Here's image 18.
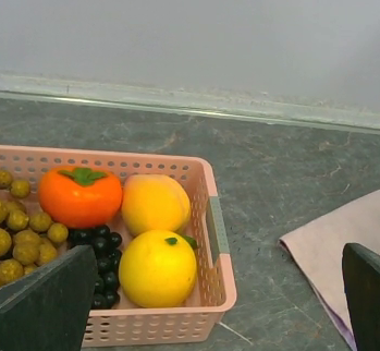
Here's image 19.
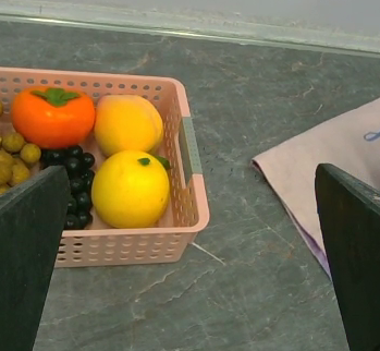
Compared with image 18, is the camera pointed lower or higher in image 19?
lower
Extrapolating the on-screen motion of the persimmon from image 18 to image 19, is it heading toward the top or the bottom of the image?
the top
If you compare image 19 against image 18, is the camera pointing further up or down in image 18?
up
